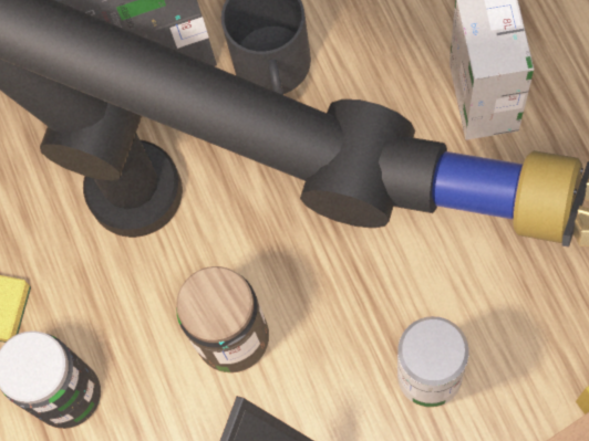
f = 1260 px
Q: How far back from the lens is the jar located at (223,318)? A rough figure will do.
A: Approx. 1.17 m
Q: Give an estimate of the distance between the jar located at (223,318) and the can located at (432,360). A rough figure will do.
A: Approx. 0.20 m
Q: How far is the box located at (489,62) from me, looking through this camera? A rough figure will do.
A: Approx. 1.21 m
